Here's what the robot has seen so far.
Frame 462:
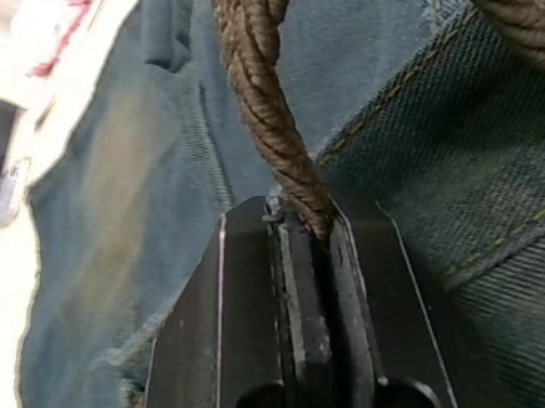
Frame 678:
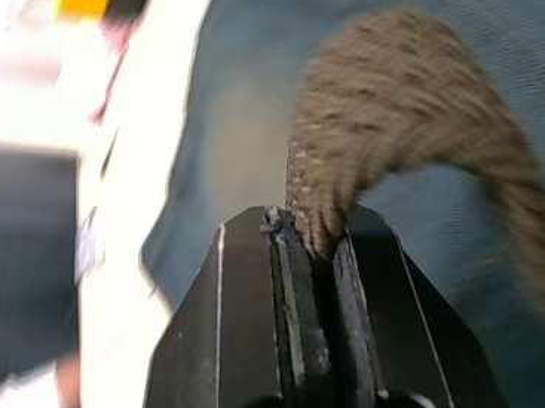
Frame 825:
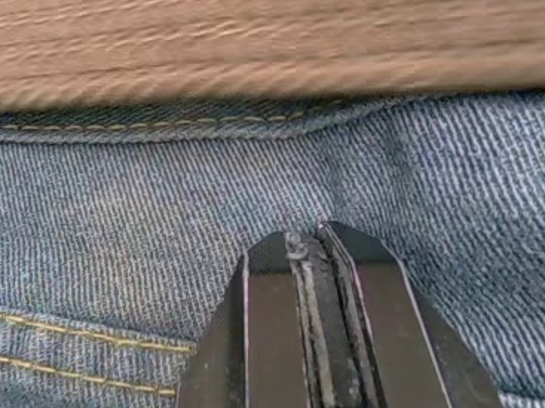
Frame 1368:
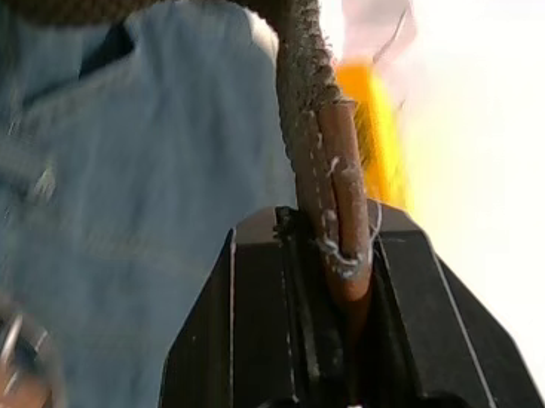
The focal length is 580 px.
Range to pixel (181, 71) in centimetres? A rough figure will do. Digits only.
30

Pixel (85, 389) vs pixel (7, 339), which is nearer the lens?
pixel (7, 339)

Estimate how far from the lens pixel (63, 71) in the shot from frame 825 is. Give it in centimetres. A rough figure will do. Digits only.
10

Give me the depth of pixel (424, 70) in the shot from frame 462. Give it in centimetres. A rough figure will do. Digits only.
10

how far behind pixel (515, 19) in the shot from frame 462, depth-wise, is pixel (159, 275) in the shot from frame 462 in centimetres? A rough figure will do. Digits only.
15

